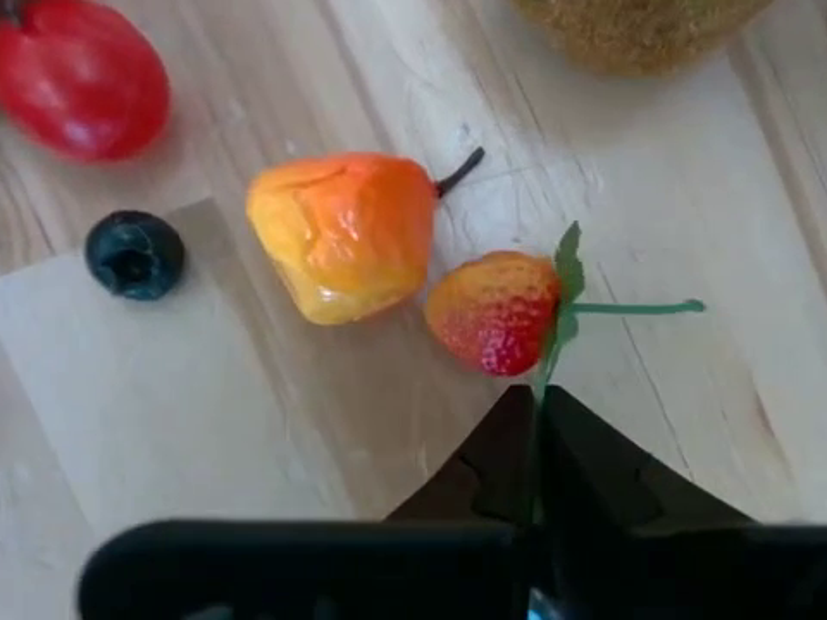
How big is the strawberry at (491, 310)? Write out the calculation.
Physical size ≈ 2.3 cm
Edges: (470, 364), (514, 252)
Size in pixels = sqrt((514 - 470)^2 + (364 - 252)^2) = 120 px
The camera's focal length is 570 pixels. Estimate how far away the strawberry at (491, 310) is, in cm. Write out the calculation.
Depth = focal length * physical size / size in pixels = 570 * 2.3 / 120 = 10.9 cm
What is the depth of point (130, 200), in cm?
10.5
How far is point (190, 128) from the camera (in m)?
0.11
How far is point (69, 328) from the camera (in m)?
0.10
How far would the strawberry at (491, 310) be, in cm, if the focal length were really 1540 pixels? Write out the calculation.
Depth = focal length * physical size / size in pixels = 1540 * 2.3 / 120 = 29.5 cm
